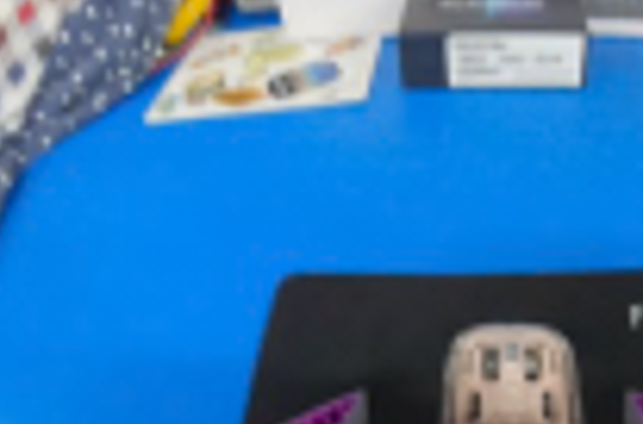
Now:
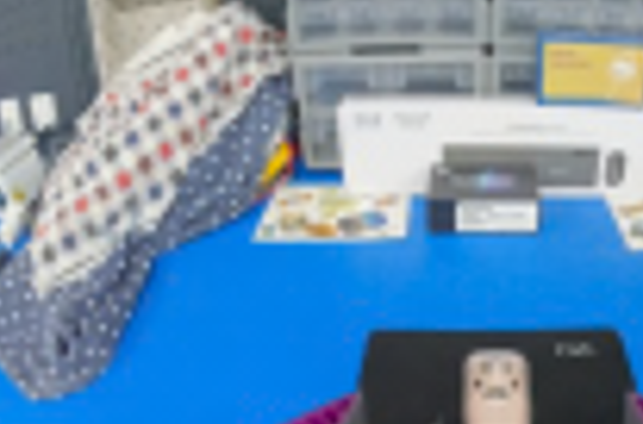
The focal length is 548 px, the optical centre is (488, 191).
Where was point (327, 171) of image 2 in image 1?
[266, 11]
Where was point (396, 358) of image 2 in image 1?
[323, 336]
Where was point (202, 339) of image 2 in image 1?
[49, 294]
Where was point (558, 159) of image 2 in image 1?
out of view
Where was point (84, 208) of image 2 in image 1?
out of view
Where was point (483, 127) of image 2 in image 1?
out of view
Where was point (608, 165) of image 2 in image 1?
out of view
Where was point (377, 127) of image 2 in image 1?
out of view
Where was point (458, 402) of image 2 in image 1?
out of view
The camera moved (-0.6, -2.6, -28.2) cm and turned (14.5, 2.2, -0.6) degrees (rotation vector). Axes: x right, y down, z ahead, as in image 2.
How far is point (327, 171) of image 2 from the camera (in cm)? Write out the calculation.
In image 1: (266, 11)
Lens distortion: too large to triangulate
Depth ≈ 86.0 cm
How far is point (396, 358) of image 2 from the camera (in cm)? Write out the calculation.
In image 1: (323, 336)
Lens distortion: too large to triangulate
Depth ≈ 52.0 cm
